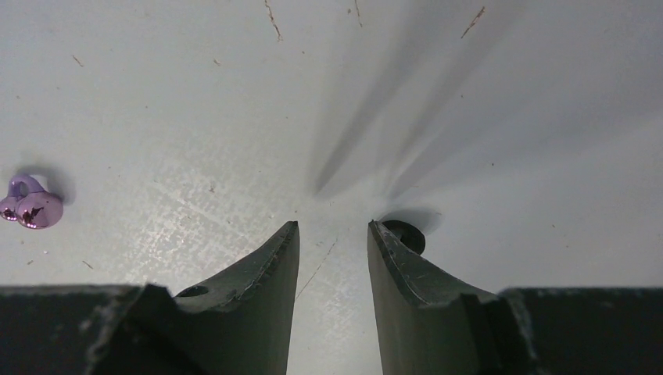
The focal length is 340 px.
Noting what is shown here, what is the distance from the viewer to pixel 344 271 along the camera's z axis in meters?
0.183

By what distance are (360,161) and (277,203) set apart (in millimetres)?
46

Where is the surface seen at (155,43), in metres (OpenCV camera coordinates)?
(-0.066, -0.053, 0.122)

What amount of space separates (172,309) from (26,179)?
181 mm

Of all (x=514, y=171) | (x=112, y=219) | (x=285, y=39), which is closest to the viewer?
(x=285, y=39)

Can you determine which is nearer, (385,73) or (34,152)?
(385,73)

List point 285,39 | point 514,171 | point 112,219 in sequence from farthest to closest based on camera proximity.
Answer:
point 112,219, point 514,171, point 285,39

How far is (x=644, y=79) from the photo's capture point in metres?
0.116

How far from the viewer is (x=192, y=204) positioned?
165mm

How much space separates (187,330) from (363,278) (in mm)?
151

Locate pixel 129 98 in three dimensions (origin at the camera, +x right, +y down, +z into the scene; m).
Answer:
(-0.083, -0.037, 0.135)

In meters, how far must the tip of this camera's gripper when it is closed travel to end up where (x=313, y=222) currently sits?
0.018

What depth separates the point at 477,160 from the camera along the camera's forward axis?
0.455ft

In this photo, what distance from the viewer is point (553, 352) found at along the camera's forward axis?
1.21 inches

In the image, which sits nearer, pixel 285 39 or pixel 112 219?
pixel 285 39

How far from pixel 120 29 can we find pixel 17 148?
8.6cm

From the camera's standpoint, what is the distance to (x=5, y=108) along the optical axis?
0.469 feet

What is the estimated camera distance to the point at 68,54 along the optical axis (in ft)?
0.416

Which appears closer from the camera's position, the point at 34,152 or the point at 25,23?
the point at 25,23

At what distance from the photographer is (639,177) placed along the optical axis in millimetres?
137

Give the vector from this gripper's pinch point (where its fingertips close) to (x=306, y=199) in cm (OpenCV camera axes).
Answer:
(-1.3, -1.2, 0.8)

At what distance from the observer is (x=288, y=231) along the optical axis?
124mm

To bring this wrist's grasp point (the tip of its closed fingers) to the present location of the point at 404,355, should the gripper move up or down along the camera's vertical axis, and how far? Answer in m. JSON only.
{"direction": "down", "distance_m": 0.019}

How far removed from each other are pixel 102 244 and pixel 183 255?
47 millimetres

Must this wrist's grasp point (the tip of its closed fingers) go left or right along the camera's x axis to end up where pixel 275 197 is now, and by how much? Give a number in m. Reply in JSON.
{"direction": "left", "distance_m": 0.027}

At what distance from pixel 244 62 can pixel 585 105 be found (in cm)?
12.6

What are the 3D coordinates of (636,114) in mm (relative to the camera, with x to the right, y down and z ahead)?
(111, -27, 123)
